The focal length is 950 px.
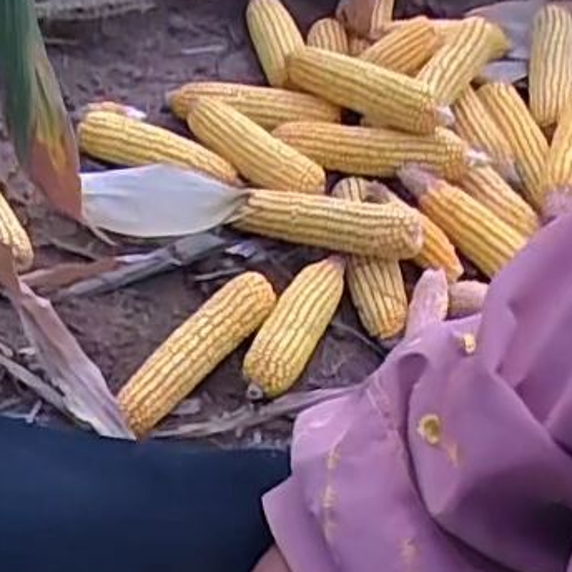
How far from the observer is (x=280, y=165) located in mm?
1071

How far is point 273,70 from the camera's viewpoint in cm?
118.7

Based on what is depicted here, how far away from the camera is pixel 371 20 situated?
118.8cm

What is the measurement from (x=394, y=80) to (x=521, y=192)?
19.3 cm

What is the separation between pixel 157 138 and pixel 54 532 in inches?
29.13

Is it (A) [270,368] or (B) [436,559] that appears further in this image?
(A) [270,368]

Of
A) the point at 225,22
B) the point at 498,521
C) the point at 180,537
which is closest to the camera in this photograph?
the point at 498,521

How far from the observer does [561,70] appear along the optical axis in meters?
1.230

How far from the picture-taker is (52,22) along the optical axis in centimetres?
119.3

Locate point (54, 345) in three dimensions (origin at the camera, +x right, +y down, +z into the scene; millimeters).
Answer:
(-219, 56, 888)

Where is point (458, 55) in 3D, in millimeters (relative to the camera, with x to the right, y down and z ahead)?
(206, -277, 1176)

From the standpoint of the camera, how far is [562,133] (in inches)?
43.54

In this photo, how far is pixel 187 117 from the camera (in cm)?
113.7

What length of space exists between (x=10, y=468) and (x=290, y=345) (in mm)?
541

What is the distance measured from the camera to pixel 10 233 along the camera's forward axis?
979 mm

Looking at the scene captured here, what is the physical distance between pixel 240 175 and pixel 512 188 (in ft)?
1.028

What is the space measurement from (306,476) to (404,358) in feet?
0.193

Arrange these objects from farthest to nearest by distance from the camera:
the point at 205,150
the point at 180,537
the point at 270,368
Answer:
the point at 205,150 → the point at 270,368 → the point at 180,537

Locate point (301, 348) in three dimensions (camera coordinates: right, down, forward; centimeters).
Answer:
(1.5, 6.1, 93.0)

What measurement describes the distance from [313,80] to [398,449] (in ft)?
2.600

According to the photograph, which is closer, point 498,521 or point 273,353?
point 498,521

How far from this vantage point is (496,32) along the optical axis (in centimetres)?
124.0
